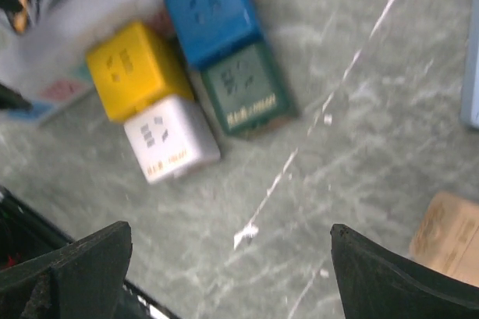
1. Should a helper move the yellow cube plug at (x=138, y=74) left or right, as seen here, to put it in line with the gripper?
Right.
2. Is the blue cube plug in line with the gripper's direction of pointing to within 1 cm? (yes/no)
No.
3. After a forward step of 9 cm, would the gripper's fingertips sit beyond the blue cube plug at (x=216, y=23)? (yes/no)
No.
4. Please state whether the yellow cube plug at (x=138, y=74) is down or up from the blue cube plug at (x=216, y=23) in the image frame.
Down.
